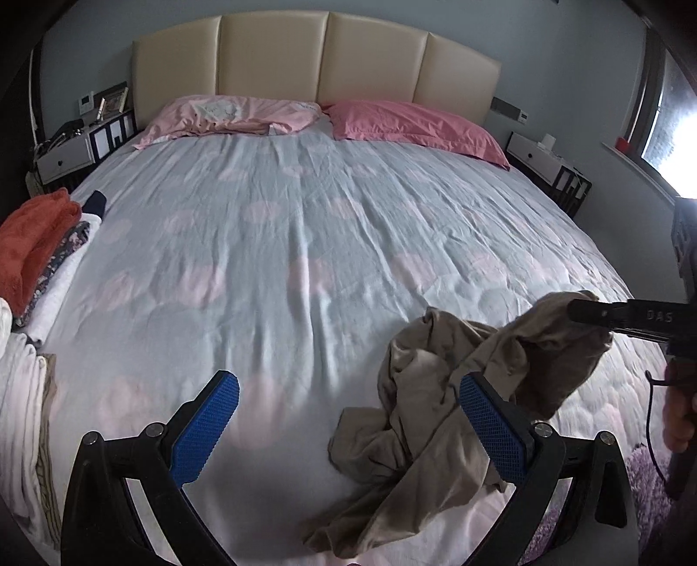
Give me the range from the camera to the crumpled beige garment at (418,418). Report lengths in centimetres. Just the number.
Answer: 19.8
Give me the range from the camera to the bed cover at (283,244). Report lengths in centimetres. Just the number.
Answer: 38.2
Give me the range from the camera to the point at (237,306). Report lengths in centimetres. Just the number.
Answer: 29.7
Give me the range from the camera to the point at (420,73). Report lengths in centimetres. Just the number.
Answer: 92.0
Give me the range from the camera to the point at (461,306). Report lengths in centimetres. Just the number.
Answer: 34.5
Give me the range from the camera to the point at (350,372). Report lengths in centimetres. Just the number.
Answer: 26.2
